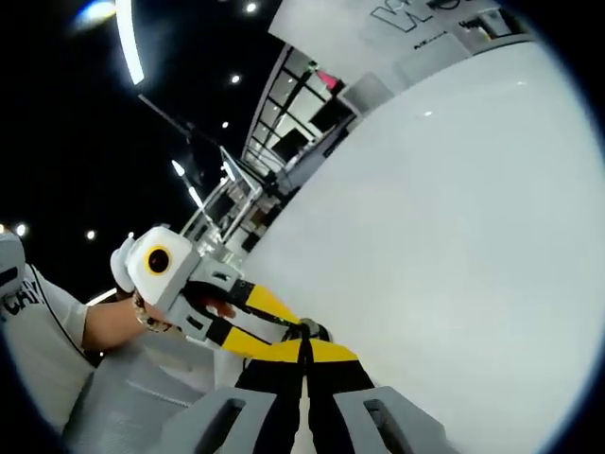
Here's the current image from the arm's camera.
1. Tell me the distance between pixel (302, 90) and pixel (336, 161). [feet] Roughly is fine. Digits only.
11
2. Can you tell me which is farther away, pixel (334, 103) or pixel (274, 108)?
pixel (274, 108)
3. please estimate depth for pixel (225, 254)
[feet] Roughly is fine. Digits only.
18
